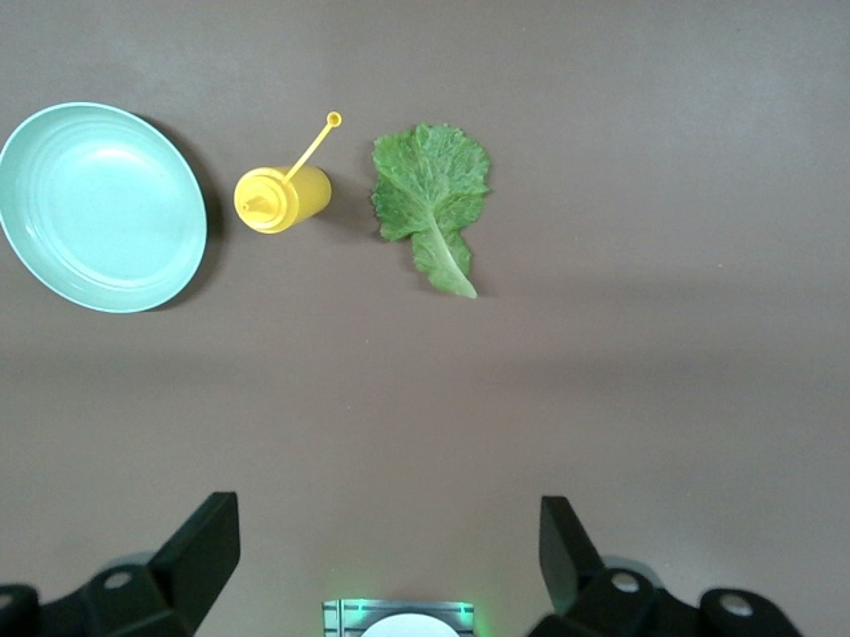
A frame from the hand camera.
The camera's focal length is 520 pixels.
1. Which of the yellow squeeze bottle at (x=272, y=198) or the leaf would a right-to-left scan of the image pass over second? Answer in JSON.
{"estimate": "the yellow squeeze bottle"}
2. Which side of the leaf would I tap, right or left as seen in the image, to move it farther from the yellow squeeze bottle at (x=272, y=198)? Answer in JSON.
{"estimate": "left"}
